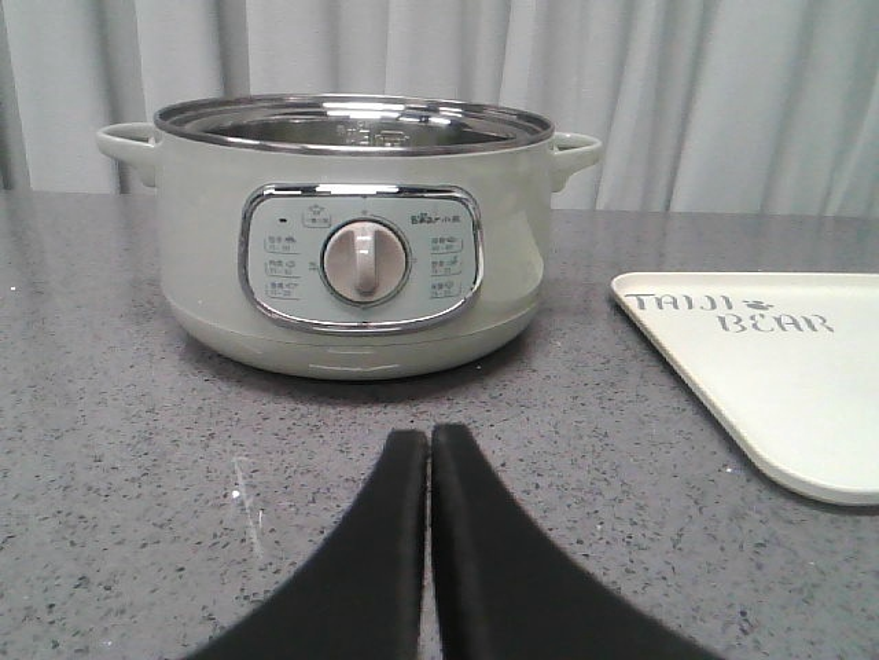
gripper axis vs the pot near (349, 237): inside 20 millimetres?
No
